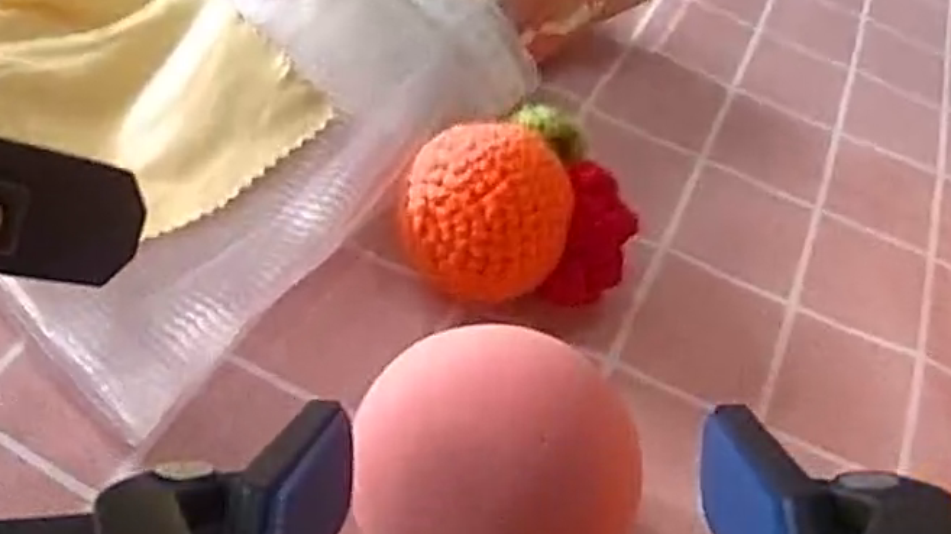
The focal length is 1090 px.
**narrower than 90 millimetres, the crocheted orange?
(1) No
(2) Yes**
2

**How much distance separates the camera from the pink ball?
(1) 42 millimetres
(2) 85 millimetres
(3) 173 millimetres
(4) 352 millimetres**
3

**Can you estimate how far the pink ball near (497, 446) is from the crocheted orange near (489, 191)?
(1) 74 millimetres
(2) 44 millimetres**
1

